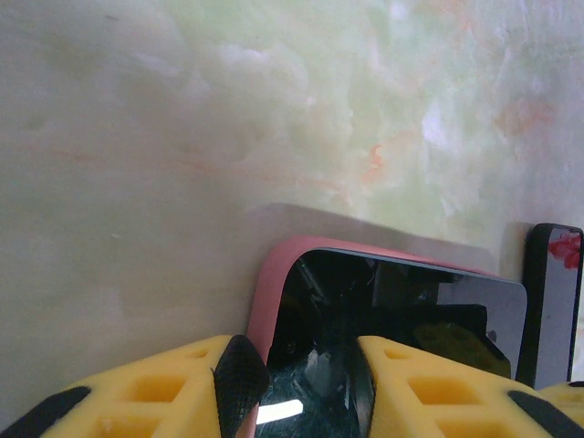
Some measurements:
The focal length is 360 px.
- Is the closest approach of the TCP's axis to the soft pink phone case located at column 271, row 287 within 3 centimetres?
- yes
